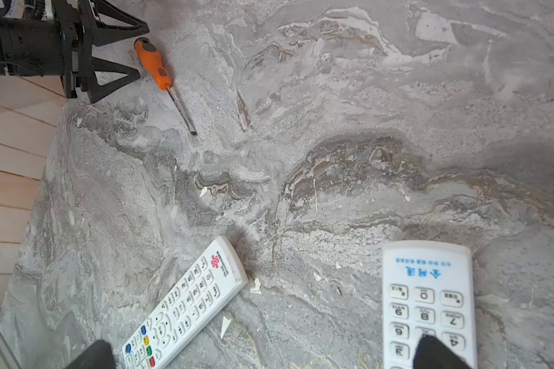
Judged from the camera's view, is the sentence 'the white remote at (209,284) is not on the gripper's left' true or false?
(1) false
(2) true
1
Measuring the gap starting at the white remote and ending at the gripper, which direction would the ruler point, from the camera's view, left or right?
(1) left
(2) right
2
